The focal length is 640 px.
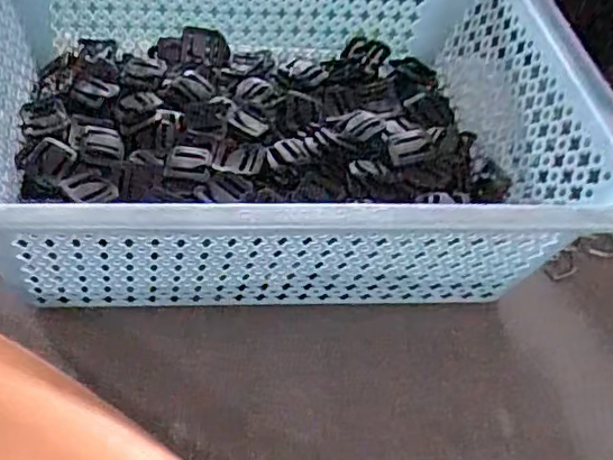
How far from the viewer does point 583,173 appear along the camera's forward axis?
0.410m

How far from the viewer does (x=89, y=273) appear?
0.343 m

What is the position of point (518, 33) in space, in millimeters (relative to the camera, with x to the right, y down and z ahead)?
(137, -130, 486)

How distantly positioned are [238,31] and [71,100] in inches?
5.91

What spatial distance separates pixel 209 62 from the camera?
52.5 centimetres

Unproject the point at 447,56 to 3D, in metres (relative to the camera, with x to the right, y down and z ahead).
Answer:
(0.105, -0.133, 0.554)

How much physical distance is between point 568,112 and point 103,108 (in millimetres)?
302

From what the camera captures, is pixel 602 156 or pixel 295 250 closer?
pixel 295 250

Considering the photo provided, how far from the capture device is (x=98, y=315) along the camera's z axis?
1.273 ft

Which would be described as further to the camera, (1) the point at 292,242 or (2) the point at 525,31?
(2) the point at 525,31

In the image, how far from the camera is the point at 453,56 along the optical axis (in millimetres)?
548

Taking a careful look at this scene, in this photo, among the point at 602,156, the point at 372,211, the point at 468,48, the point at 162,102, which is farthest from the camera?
the point at 468,48

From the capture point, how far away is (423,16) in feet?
1.847

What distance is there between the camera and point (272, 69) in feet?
1.723

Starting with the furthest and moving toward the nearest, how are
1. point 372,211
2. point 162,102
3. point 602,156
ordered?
point 162,102 > point 602,156 > point 372,211

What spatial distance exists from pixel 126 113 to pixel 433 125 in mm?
223

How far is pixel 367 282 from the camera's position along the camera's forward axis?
0.399m

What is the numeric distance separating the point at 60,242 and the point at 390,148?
0.256 metres

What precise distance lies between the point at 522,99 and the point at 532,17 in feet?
0.175

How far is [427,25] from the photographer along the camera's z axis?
0.563 metres

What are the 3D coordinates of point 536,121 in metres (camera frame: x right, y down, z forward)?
(0.142, -0.066, 0.456)

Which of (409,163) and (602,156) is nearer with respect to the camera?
(602,156)

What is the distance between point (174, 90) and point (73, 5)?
0.103 m
